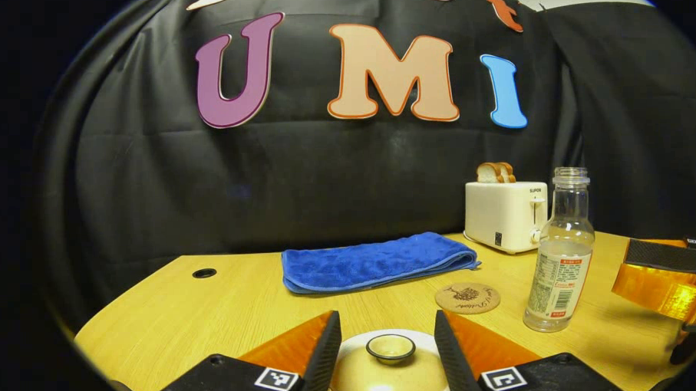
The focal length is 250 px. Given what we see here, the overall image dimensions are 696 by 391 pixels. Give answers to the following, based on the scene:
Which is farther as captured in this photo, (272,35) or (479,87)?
(479,87)

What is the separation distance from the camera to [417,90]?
549 millimetres

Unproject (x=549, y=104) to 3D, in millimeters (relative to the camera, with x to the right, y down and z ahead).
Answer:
(706, -399, 609)

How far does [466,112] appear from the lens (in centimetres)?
57.9

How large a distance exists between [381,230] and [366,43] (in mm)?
551

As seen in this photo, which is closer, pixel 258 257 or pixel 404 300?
pixel 404 300

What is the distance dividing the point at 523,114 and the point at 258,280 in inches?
34.56

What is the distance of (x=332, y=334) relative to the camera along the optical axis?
0.114m

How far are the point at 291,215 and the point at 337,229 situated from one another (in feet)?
0.383

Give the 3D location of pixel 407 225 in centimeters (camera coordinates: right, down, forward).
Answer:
(14.9, 8.5, 60.3)

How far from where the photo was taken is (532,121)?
23.67 inches

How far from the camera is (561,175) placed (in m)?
0.172

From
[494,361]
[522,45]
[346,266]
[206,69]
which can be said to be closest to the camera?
[494,361]

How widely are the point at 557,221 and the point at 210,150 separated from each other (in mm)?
653

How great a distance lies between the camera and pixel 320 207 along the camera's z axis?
573mm

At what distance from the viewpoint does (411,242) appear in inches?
18.90

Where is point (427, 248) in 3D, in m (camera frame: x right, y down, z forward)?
(0.147, 0.112, 0.428)

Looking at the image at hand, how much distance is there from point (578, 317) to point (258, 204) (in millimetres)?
635

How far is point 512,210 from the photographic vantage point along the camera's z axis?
1.328 feet

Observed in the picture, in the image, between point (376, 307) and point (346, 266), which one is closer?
point (376, 307)

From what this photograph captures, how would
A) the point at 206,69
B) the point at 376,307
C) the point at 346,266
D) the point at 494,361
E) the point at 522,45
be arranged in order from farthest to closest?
the point at 522,45 → the point at 206,69 → the point at 346,266 → the point at 376,307 → the point at 494,361

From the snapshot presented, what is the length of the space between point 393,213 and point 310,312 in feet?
1.210

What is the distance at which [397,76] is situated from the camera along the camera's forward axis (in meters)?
0.536
